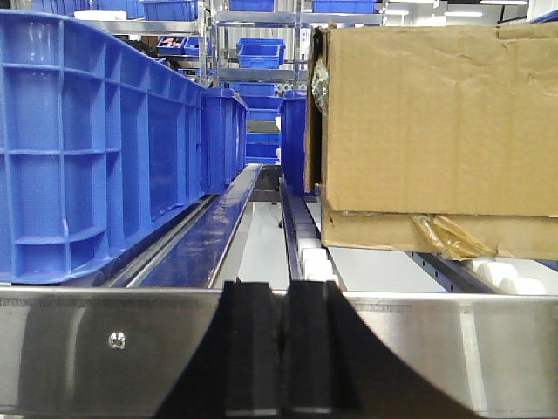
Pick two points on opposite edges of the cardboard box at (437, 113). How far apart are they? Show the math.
Real size ~ 19.0 cm
Edges: (437, 27), (437, 252)
Apparent size = 252 - 27 = 225 px
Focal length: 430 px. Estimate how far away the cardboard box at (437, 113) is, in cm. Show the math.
Distance = focal length * real size / apparent size = 430 * 19.0 / 225 = 36.3 cm
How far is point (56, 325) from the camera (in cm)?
23.6
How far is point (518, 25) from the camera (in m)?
0.343
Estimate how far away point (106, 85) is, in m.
0.303
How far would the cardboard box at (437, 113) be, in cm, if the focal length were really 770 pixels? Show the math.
Distance = focal length * real size / apparent size = 770 * 19.0 / 225 = 65.0 cm
